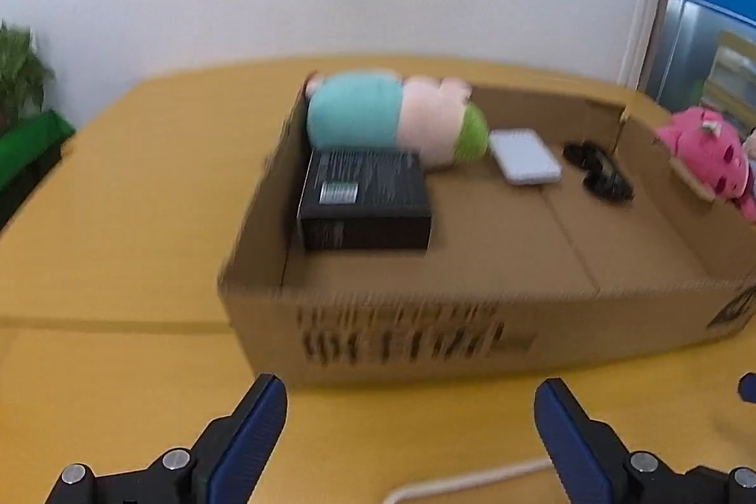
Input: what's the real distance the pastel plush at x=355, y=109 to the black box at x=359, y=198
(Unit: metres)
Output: 0.109 metres.
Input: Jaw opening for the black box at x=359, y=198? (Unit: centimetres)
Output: 9.8 centimetres.
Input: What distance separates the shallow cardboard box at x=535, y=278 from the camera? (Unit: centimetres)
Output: 30.9 centimetres.
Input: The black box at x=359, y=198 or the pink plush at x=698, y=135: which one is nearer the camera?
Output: The black box.
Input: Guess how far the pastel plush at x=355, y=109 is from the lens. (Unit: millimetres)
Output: 342 millimetres.
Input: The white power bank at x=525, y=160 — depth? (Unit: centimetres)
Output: 40.8 centimetres.
